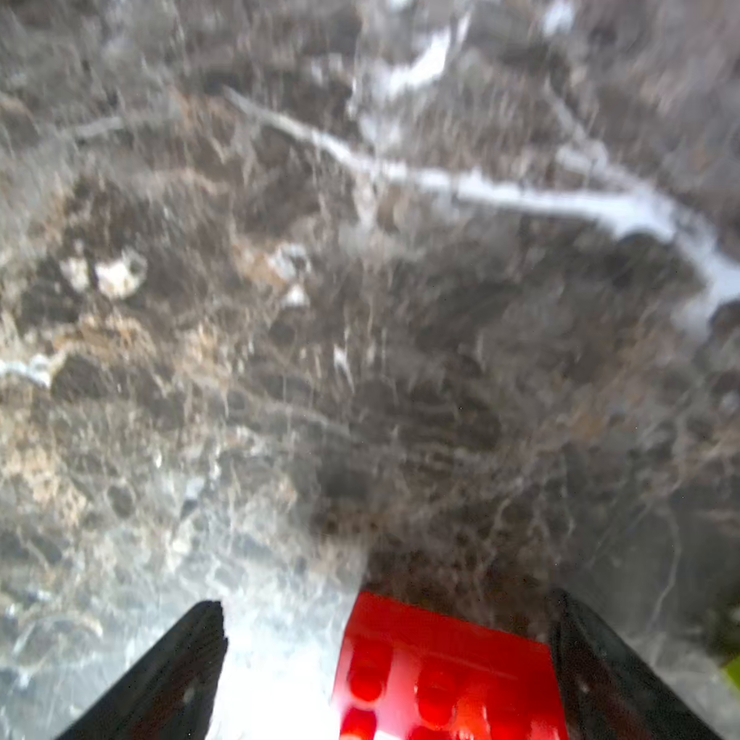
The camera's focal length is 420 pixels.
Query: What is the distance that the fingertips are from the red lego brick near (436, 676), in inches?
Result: 0.6
